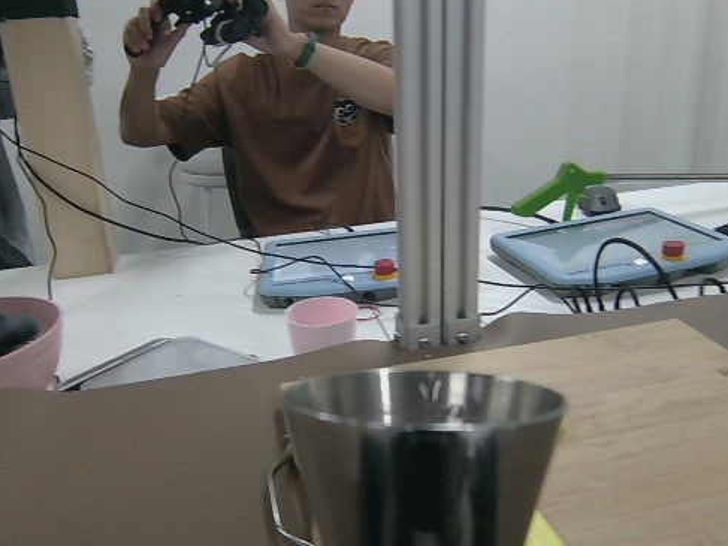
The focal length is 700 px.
Prompt: Quick one: the spot at pixel (314, 14) or the spot at pixel (30, 346), which is farther out from the camera?
Response: Of the spot at pixel (30, 346) and the spot at pixel (314, 14), the one sitting further away is the spot at pixel (314, 14).

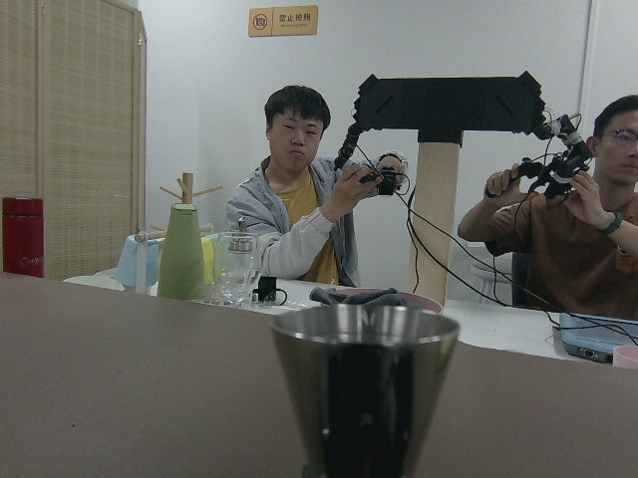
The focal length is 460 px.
Prompt: Quick one: the spot at pixel (81, 66) or the spot at pixel (15, 297), which is farther out from the camera?
Response: Of the spot at pixel (15, 297) and the spot at pixel (81, 66), the one sitting further away is the spot at pixel (81, 66).

